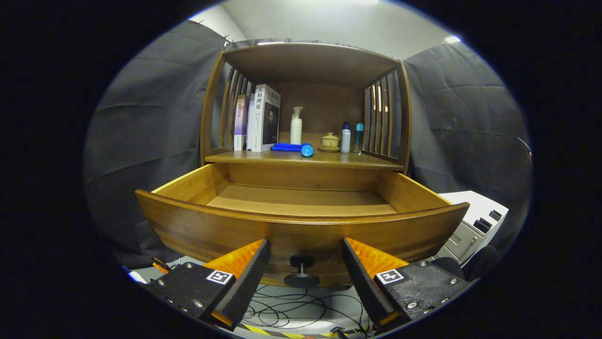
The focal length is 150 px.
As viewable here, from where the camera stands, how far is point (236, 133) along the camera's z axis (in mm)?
493

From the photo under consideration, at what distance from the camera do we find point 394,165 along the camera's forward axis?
35.8cm

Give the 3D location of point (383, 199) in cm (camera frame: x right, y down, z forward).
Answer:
(23.8, 8.5, 42.4)

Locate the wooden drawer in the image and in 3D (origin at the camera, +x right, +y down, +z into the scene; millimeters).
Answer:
[301,226], at (-3, 50, 128)

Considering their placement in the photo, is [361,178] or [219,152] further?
[361,178]

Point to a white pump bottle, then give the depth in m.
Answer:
(295, 125), 0.555 m

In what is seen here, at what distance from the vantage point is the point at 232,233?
0.131 meters

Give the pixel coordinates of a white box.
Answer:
(475, 221)

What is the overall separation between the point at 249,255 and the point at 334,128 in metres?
0.669

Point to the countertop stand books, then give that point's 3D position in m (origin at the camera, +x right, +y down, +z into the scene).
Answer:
(260, 123), at (-0.144, -0.193, 0.453)

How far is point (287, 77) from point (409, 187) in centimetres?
64.5

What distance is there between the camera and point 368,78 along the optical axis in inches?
18.11

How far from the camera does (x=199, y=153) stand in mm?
841

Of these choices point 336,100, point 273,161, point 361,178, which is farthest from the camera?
point 336,100

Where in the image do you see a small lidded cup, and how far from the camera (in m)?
(329, 141), 0.557 m

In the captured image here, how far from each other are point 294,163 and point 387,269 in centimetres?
30.5

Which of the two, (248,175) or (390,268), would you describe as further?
(248,175)

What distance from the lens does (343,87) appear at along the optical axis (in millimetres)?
599

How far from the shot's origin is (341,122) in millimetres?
655

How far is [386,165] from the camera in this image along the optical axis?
35.5 centimetres

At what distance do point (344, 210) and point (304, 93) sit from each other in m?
0.590

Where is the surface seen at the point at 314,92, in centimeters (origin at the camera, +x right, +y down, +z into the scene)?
(4.2, -43.6, 61.0)
